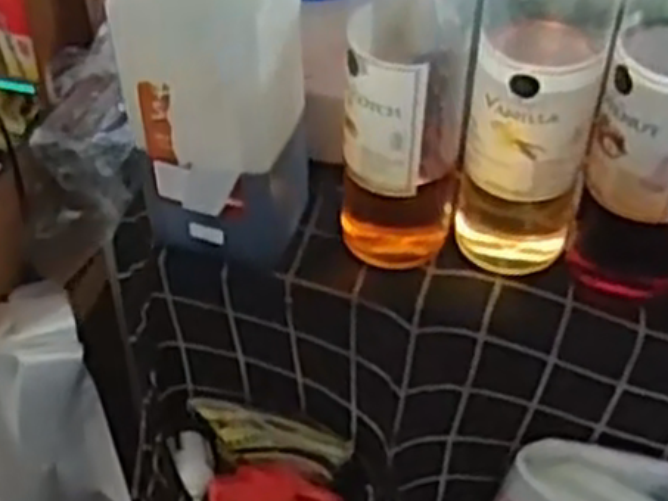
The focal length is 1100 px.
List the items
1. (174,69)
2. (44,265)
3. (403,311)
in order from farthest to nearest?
(44,265) > (403,311) > (174,69)

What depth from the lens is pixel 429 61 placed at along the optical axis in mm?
575

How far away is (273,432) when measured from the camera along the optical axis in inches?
27.39

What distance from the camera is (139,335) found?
713 mm

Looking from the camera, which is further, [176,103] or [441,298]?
[441,298]

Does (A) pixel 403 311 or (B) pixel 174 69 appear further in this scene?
(A) pixel 403 311

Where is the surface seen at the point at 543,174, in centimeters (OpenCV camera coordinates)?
(11.0, -4.0, 60.6)

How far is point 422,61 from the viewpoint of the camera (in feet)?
1.890

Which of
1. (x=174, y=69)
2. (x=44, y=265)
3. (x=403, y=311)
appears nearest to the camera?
(x=174, y=69)

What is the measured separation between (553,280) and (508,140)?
0.401 feet

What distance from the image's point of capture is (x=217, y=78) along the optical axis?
0.562m

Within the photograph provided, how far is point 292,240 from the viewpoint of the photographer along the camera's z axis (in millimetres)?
675

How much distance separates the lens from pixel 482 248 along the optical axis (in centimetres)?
68.0

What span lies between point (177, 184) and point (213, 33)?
110 mm

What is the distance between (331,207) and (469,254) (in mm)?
91

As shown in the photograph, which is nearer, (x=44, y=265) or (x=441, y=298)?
(x=441, y=298)

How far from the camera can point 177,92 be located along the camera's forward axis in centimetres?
57.7

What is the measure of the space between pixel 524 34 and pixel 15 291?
0.373m

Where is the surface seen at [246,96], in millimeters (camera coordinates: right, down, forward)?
(-45, -79, 569)

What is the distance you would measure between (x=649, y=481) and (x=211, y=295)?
11.19 inches

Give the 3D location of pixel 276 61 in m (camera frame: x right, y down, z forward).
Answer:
(-0.030, -0.097, 0.568)

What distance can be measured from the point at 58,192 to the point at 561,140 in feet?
1.184

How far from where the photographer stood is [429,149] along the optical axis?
62.1 cm
